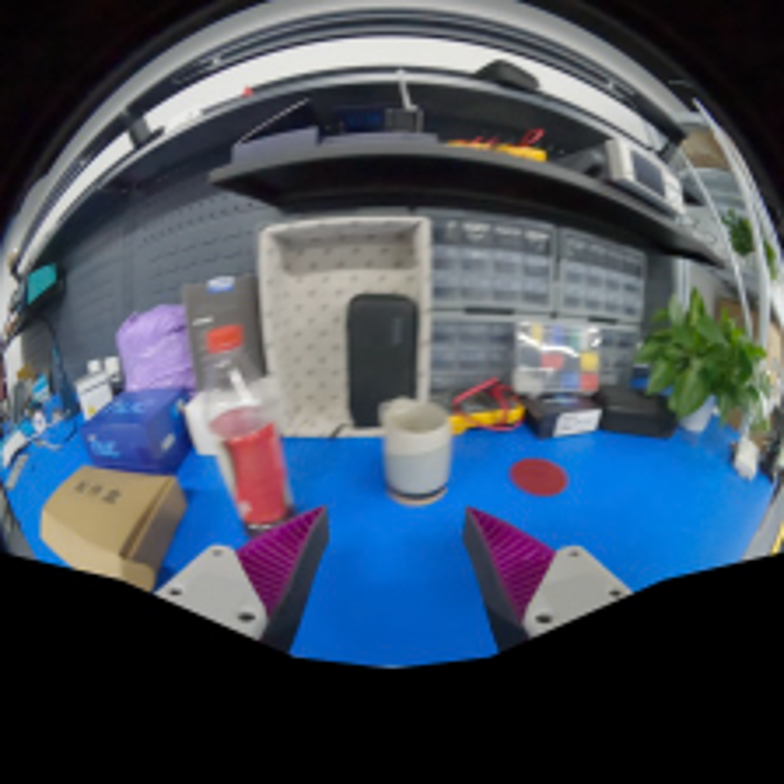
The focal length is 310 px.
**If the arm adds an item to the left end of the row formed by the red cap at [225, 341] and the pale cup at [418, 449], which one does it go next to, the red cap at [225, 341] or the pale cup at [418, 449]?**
the red cap

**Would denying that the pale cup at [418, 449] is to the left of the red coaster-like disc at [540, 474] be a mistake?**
yes

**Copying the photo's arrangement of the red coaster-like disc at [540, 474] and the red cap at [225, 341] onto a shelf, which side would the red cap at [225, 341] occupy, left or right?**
left

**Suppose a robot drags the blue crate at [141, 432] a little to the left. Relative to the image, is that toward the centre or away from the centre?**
away from the centre

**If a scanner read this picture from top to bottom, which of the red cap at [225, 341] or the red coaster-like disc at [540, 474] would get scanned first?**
the red cap

